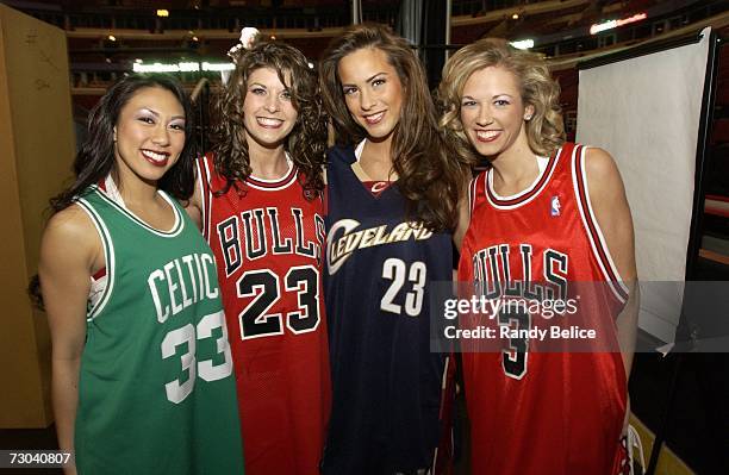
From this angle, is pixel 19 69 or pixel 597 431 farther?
pixel 19 69

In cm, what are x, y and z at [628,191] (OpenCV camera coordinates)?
(118, -21, 221)

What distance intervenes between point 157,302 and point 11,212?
7.06 feet

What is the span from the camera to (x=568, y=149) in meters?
1.72

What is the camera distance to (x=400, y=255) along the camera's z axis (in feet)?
5.98

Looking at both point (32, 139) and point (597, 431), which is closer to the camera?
point (597, 431)

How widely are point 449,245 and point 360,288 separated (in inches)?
14.9

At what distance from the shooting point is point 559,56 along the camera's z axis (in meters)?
23.1

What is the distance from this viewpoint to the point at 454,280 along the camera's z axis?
1.98 m

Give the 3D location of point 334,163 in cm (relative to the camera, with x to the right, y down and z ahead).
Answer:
(-12, -30, 203)

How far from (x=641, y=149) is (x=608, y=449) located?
4.08 ft

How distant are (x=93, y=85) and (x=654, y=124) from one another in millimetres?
29914

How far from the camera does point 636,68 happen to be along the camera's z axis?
83.3 inches

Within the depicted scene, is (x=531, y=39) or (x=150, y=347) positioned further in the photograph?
(x=531, y=39)

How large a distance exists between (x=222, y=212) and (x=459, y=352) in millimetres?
1217

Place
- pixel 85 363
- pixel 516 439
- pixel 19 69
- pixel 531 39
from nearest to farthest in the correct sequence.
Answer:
1. pixel 85 363
2. pixel 516 439
3. pixel 19 69
4. pixel 531 39

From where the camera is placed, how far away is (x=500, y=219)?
1.74m

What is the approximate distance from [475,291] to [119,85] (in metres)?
1.35

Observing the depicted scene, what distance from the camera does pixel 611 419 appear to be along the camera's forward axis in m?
1.66

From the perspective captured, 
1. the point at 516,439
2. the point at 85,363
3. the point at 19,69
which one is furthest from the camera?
the point at 19,69

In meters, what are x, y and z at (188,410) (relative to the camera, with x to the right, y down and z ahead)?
(-0.57, 0.56, 1.60)

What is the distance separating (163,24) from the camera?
91.0 feet

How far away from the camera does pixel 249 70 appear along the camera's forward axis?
188 centimetres
